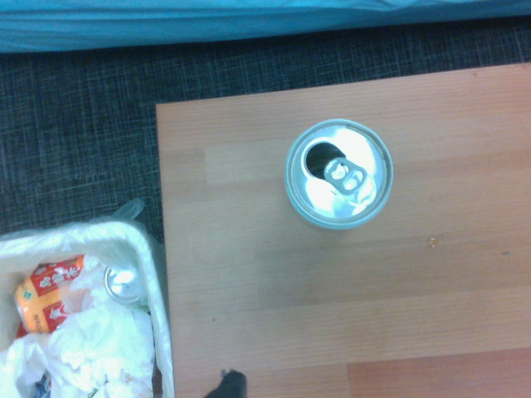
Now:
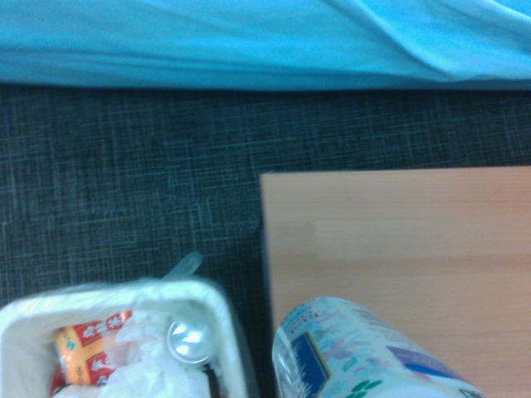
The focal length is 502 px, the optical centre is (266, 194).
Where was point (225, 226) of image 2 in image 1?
hidden
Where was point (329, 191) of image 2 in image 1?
[218, 118]
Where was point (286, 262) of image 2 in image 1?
[179, 188]
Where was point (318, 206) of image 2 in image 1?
[207, 132]
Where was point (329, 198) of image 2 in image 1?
[218, 124]
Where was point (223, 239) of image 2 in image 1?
hidden
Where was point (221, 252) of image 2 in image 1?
hidden
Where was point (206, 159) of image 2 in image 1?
hidden
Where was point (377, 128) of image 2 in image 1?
hidden
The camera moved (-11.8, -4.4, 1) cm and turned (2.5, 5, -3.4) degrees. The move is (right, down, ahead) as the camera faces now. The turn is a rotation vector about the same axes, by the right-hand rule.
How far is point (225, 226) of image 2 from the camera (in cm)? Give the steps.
Same point in image 1: hidden, so can't triangulate
Depth ≈ 85.3 cm
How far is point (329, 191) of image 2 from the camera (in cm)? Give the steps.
Same point in image 1: (218, 118)
Lens distortion: small
Corrected for the turn = (218, 118) rotated by (-2.5, -5, 3.4) degrees = (178, 135)
Shift in x = 178 − 329 = -151 px
Pixels from centre = 178 − 266 = -88 px
Depth = (focal length × move right − pixels from centre × move ahead) / shift = (502 × (-11.8) − (-88) × 1) / (-151) = (-5923.6 − (-88)) / (-151) = -5835.6 / (-151) = 38.6 cm
